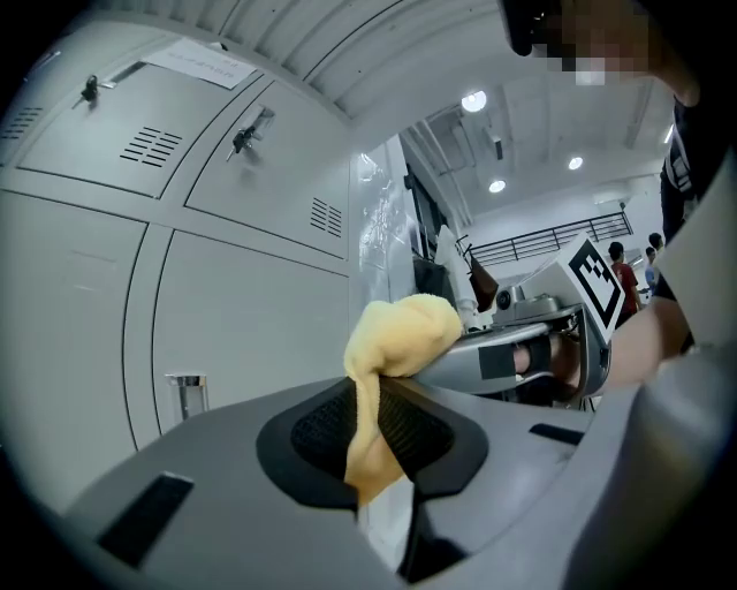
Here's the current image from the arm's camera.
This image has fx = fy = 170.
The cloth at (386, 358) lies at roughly 10 cm from the camera.
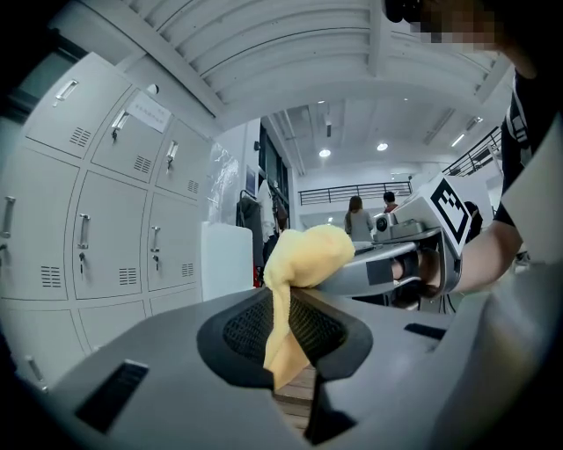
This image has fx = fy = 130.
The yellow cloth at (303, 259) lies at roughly 10 cm from the camera.
